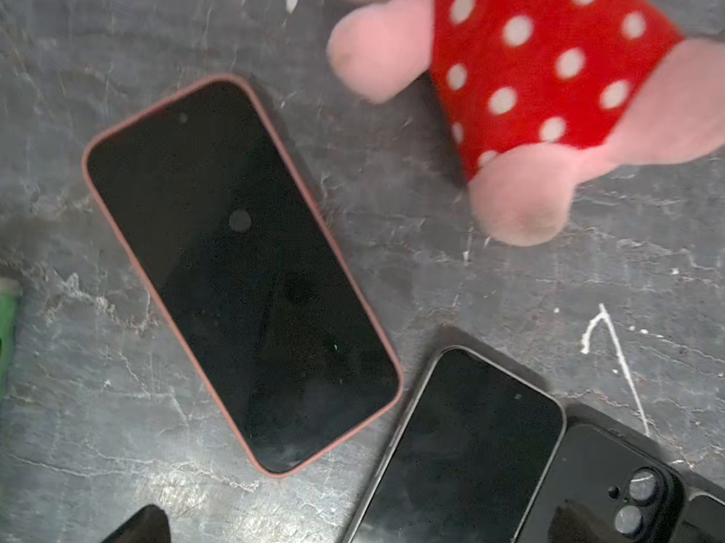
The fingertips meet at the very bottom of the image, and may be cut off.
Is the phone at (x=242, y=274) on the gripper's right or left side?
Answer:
left
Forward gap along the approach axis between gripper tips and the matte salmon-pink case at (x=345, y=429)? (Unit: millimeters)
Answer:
73 mm
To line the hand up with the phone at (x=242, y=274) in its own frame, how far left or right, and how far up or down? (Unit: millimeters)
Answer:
left by 50 mm, up by 23 mm
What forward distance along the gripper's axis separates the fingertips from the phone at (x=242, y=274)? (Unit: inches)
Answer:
3.8 in
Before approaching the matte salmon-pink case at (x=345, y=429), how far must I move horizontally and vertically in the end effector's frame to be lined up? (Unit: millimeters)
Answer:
left by 7 mm, down by 37 mm
